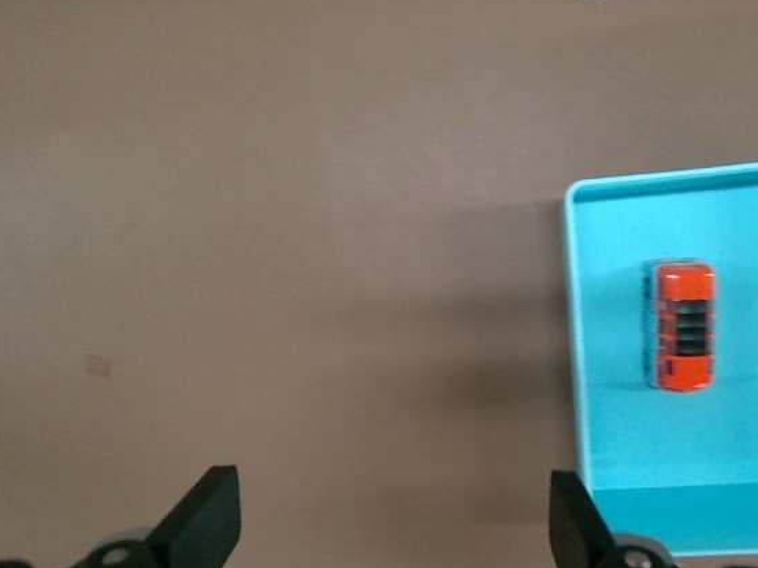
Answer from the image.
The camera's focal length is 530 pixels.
(1) In this picture, the bus seen at (x=682, y=327) is left of the gripper or right?
Solution: Right.
(2) Give the depth of the bus seen at (x=682, y=327) relative to the camera.
Solution: 46 centimetres.
